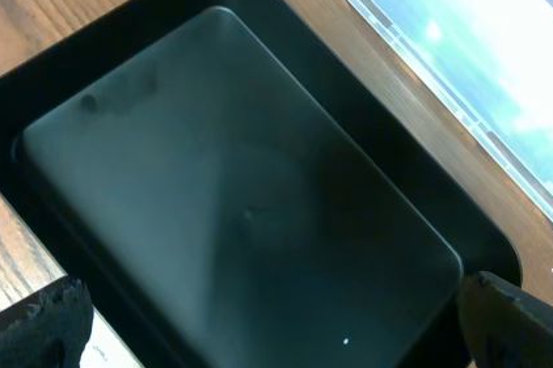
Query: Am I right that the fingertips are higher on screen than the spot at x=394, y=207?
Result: No.
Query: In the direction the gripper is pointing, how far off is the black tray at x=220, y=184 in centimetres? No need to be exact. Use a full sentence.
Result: The fingertips would draw level with the black tray after a forward move of 15 cm.
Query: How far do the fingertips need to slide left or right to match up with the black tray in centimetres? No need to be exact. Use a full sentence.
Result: The lateral move that lines the hand up with the black tray is 3 cm left.
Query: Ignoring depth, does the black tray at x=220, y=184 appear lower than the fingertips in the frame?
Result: No.
